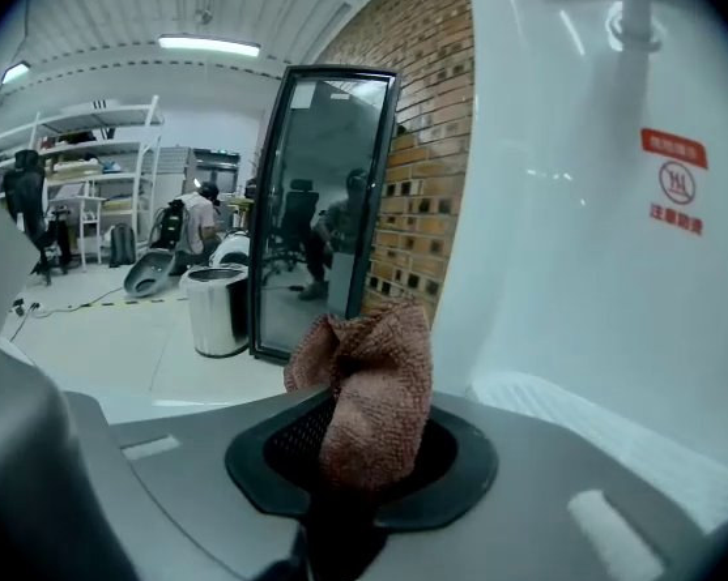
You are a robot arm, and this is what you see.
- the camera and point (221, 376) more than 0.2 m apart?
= yes
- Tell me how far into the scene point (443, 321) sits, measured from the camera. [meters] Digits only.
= 0.084
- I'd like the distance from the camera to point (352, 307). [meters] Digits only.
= 0.595
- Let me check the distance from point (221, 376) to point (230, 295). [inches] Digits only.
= 11.4
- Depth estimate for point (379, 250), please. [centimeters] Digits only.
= 74.5
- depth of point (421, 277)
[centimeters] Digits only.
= 59.4
